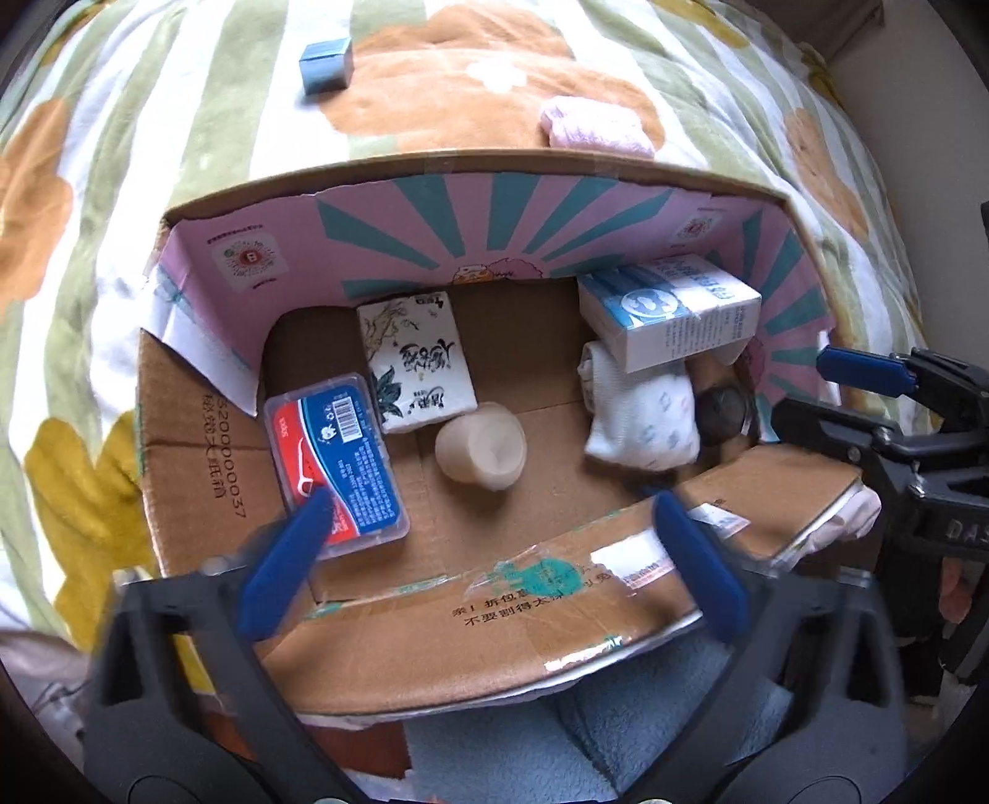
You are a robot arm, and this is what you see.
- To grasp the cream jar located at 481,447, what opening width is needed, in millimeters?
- I'd put it at 45 millimeters.
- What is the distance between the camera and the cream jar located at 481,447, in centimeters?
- It's roughly 17.8 centimeters from the lens.
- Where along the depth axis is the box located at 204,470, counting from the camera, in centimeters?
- Somewhere near 10.9 centimeters.
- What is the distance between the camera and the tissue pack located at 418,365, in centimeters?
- Around 18.6 centimeters.
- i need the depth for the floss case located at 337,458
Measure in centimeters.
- Close to 16.2 centimeters.
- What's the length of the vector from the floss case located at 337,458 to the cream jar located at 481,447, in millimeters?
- About 67 millimeters, straight-line.
